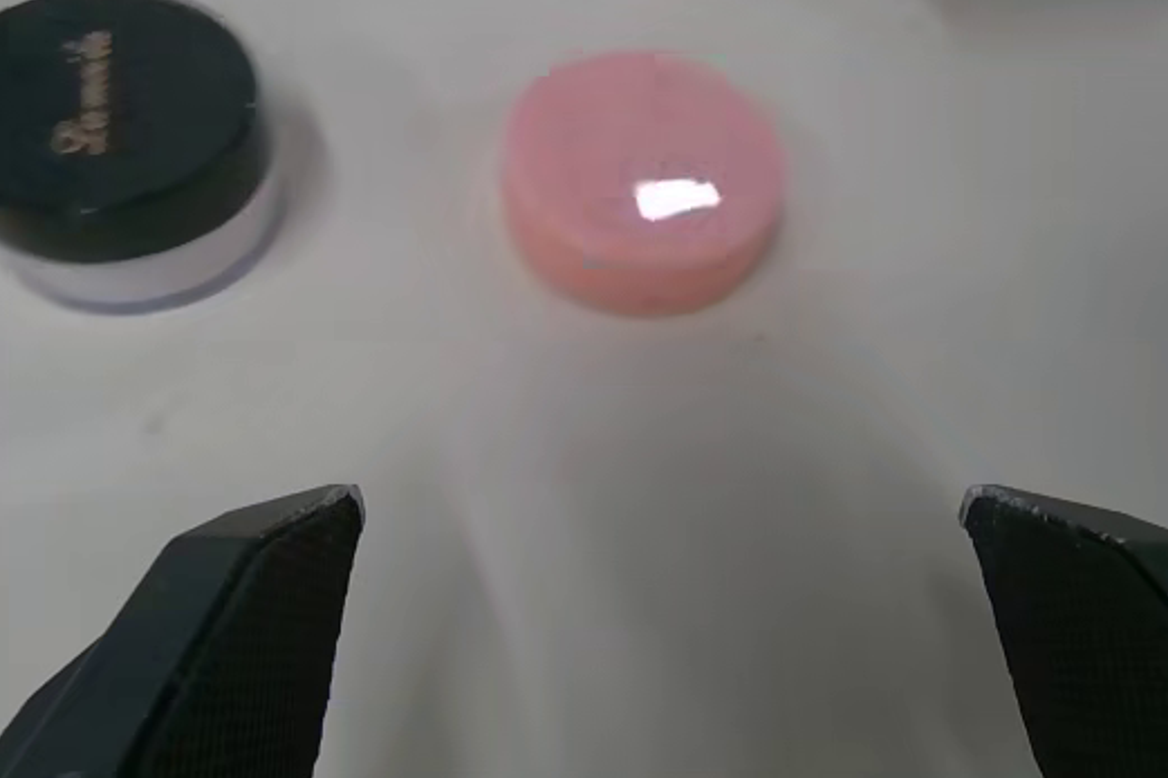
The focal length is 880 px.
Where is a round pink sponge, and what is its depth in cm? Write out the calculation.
Position in the image: (640, 162)
Edges: (503, 183), (783, 183)
Size in pixels = 783 - 503 = 280 px
True size ≈ 5.7 cm
Distance from the camera = focal length * true size / size in pixels = 880 * 5.7 / 280 = 17.9 cm
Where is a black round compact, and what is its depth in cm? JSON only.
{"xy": [93, 122], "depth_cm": 14.4}
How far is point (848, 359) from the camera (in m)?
0.19
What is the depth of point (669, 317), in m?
0.19
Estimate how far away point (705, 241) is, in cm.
17.2
